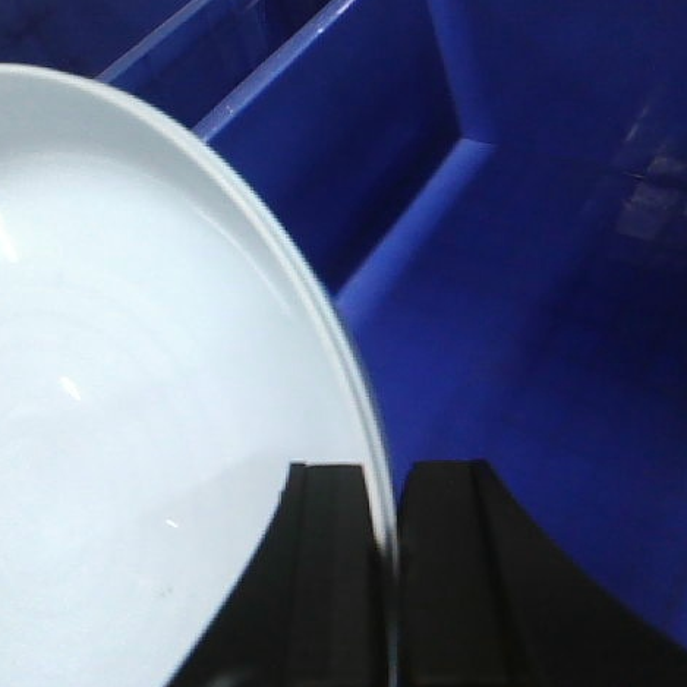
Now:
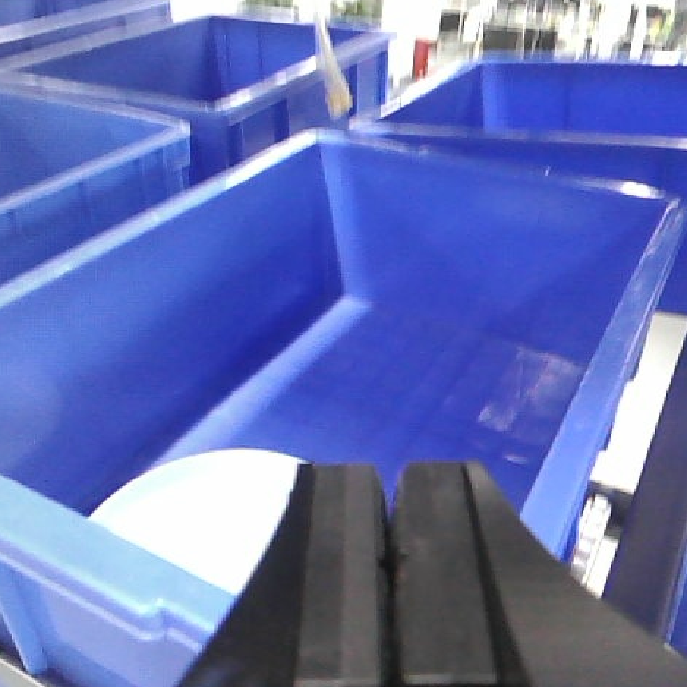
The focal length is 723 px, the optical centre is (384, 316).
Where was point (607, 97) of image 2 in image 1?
out of view
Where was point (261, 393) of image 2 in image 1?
[378, 276]
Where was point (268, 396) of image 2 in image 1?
[386, 280]
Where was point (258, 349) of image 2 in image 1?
[369, 222]
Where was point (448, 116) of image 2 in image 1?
out of view
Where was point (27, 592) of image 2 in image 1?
hidden
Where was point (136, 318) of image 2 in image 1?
hidden
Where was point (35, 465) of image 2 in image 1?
hidden
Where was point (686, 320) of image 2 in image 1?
out of view
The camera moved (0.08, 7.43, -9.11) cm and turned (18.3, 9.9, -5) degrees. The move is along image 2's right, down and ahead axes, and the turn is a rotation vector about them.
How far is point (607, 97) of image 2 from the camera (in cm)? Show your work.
Match in image 1: out of view, so can't triangulate
Estimated depth ≈ 91.3 cm
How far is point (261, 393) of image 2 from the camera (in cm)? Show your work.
Match in image 1: (378, 276)
Lens distortion: small
Corrected for the turn = (378, 276) rotated by (-18.3, -9.9, 5) degrees = (241, 507)
Shift in y = 507 - 393 = 114 px
Pixels from centre = 507 - 316 = 191 px
Depth = (focal length · move down - pixels from centre · move ahead) / shift = (723 · 7.43 - 191 · (-9.11)) / 114 = (5371.89 - (-1740.01)) / 114 = 7111.9 / 114 = 62.4 cm
